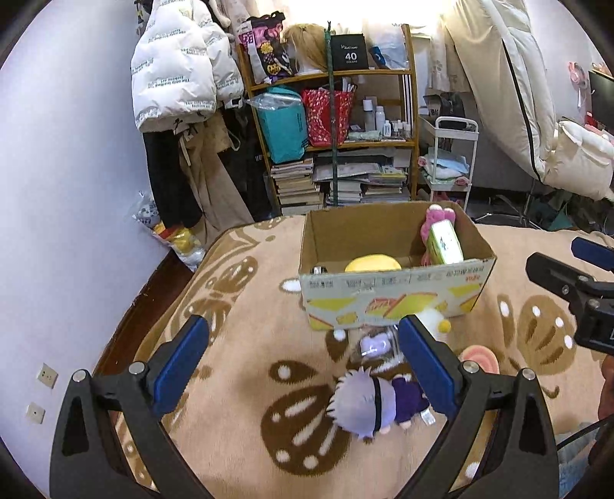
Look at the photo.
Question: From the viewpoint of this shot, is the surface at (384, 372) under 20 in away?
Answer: Yes.

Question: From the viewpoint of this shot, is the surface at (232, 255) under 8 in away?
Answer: No.

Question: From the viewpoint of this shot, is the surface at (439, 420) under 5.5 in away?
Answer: No.

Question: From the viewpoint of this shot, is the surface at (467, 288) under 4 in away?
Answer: No.

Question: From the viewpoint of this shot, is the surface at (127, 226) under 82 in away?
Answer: Yes.

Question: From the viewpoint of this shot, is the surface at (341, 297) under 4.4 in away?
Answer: No.

